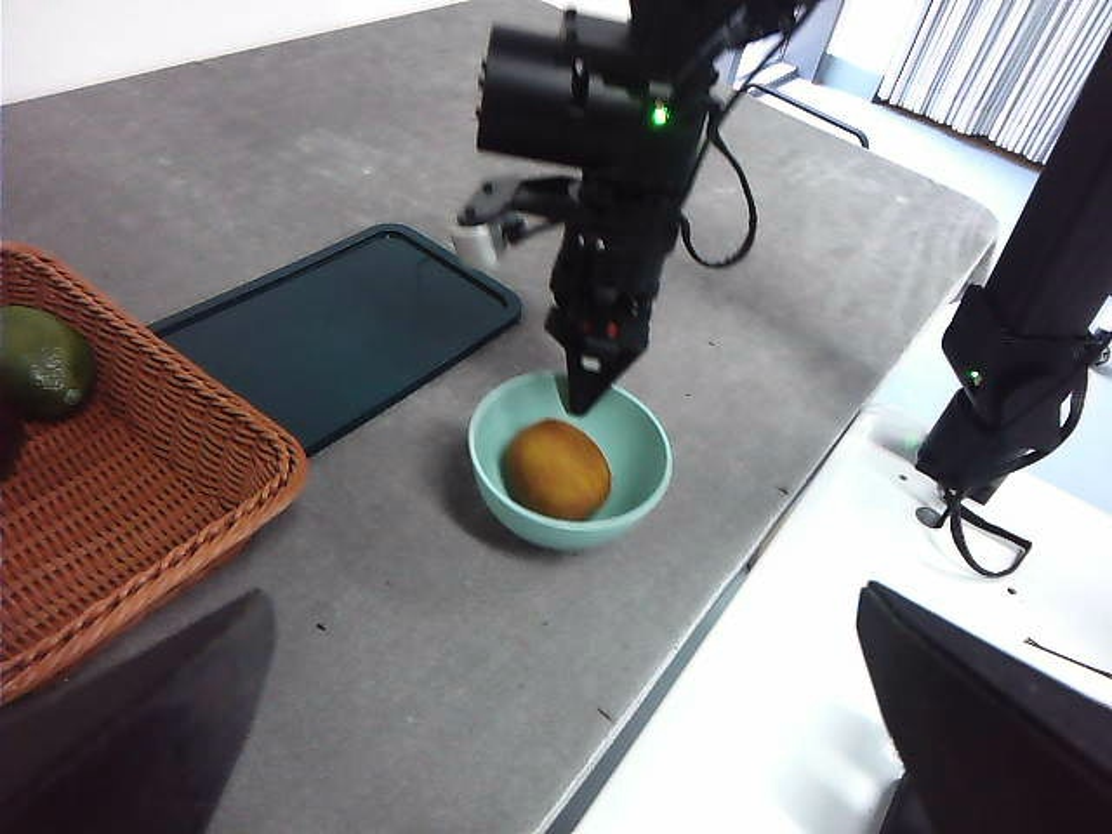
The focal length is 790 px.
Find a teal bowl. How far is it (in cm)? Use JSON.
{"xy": [619, 424], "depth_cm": 50.8}
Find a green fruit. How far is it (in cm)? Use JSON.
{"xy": [47, 369], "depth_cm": 45.0}
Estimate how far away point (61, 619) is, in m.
0.394
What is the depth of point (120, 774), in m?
0.087
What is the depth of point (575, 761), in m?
0.398
